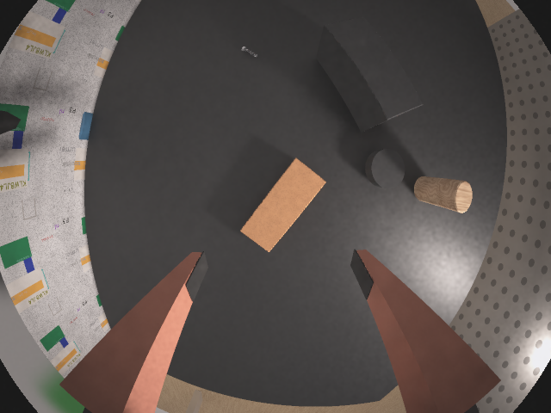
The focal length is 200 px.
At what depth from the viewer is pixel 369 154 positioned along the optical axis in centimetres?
21.9

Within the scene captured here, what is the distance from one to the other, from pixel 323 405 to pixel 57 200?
0.793 meters

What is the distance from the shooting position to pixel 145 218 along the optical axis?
254 millimetres

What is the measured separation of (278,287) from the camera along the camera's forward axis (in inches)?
10.19

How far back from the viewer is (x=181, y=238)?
25.5cm

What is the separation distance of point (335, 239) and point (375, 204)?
0.230 feet

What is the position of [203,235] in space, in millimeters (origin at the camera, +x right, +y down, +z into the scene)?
(-97, 39, 251)

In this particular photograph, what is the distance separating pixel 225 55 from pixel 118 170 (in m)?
0.242

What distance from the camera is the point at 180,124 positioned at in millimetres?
225

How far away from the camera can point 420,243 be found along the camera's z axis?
234mm

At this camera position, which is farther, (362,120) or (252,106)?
(252,106)

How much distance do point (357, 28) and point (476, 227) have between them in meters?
0.372

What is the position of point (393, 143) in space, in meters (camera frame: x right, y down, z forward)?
(0.152, -0.082, 0.213)

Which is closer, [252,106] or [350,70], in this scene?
[350,70]

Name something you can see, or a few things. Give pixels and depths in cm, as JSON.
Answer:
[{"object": "box", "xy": [282, 205], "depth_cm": 21.4}, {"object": "bolt", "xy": [248, 51], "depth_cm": 19.8}, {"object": "cylinder", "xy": [444, 193], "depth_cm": 15.8}]

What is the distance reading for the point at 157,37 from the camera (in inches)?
7.78

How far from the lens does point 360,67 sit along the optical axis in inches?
5.40

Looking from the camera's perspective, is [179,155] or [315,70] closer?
[315,70]
